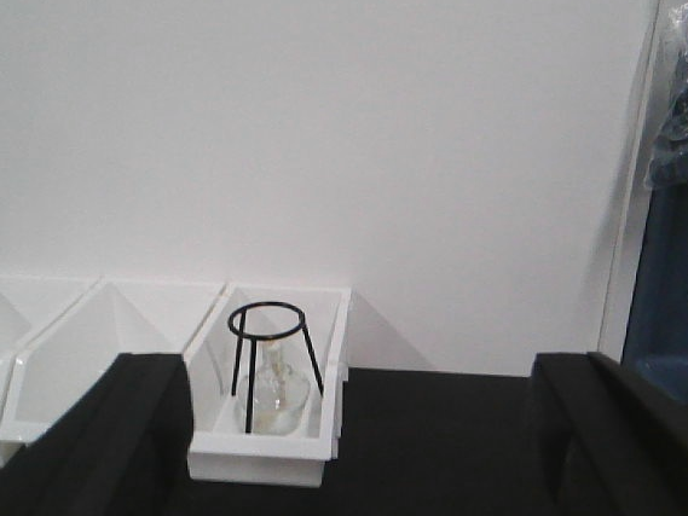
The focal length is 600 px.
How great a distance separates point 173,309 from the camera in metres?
0.78

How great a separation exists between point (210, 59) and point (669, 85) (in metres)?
0.49

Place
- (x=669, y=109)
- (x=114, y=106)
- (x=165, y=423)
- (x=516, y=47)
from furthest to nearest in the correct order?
(x=114, y=106), (x=516, y=47), (x=669, y=109), (x=165, y=423)

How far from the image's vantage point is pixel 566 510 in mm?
93

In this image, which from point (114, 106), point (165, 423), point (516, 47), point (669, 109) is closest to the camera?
point (165, 423)

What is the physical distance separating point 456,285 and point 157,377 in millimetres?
663

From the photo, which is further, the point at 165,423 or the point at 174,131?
the point at 174,131

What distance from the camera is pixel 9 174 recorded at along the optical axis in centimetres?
73.8

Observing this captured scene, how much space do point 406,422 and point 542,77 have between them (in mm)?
414

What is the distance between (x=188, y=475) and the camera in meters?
0.60

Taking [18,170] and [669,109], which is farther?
[18,170]

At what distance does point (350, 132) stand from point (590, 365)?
1.988 ft

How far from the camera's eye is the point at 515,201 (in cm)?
70.0

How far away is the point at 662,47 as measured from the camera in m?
0.62

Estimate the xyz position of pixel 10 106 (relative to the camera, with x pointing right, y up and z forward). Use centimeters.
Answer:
(-38.9, 17.7, 70.7)

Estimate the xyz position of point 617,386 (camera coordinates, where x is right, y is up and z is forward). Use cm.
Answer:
(4.4, -2.1, 9.7)

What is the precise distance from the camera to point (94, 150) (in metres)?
0.72

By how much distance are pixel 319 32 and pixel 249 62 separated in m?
0.09

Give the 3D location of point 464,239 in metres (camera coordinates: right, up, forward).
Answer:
(0.147, 0.022, 0.722)

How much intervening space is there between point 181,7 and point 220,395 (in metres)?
0.43

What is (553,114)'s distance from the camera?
66.2 centimetres

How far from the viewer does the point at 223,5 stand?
2.122 feet
